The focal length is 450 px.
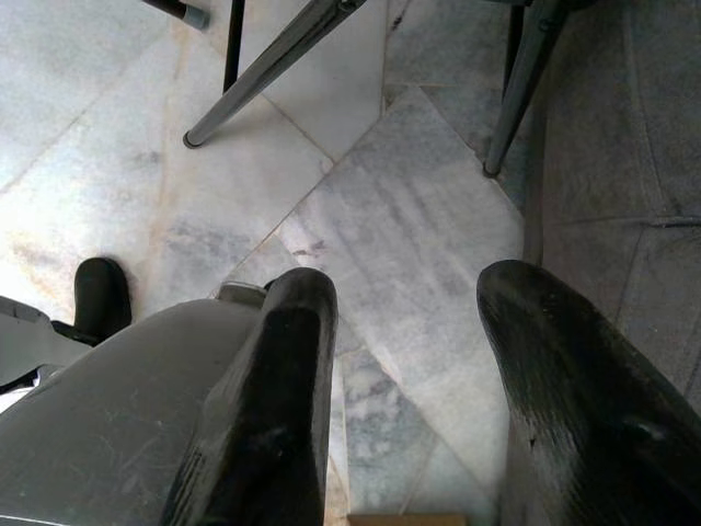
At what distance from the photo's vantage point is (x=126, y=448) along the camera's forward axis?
0.342 feet

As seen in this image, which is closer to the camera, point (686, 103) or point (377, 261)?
point (686, 103)

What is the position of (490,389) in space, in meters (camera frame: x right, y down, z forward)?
(0.211, 0.196, 0.664)

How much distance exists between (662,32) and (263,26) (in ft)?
1.524

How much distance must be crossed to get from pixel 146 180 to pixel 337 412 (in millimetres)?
444

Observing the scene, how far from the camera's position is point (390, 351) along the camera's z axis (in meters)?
0.665

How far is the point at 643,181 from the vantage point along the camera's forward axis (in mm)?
294

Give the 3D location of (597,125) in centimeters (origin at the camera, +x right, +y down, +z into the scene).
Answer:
(19.3, -10.4, 34.2)

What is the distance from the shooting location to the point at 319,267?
25.86 inches

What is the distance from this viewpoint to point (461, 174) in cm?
65.8

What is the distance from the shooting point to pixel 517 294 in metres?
0.083

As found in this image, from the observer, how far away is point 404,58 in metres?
0.653

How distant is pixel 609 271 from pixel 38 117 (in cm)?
70.8

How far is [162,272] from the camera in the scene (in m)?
0.644

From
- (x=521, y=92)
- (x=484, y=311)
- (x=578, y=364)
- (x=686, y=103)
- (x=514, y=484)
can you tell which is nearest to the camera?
(x=578, y=364)

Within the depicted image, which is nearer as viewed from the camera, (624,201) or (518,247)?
(624,201)

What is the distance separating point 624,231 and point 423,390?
425 millimetres

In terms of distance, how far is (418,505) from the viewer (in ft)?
2.203

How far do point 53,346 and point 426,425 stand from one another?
1.653 ft

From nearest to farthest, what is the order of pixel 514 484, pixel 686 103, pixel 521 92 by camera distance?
pixel 686 103 < pixel 521 92 < pixel 514 484

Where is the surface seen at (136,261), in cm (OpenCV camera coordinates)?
(-31.0, 0.3, 64.2)

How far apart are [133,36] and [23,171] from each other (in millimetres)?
247
